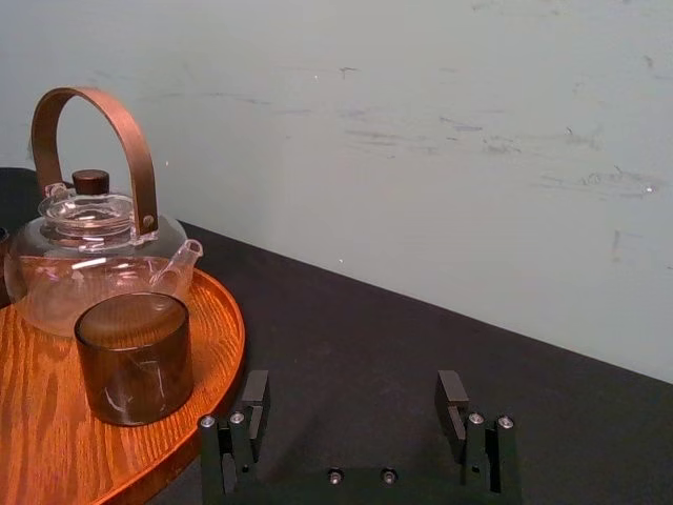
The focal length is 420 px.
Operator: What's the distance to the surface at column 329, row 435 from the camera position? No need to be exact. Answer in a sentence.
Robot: Along the camera's viewing axis, the surface at column 329, row 435 is 27 centimeters out.
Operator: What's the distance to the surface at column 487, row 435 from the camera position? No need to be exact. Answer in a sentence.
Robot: Along the camera's viewing axis, the surface at column 487, row 435 is 15 centimeters out.
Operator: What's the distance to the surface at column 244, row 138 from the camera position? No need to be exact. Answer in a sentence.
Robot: Along the camera's viewing axis, the surface at column 244, row 138 is 51 centimeters out.
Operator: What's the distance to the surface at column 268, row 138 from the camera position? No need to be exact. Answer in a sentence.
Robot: Along the camera's viewing axis, the surface at column 268, row 138 is 49 centimeters out.
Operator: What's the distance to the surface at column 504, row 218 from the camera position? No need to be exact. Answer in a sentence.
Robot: Along the camera's viewing axis, the surface at column 504, row 218 is 39 centimeters out.
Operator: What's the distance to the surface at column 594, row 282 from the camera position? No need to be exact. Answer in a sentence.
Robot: Along the camera's viewing axis, the surface at column 594, row 282 is 37 centimeters out.
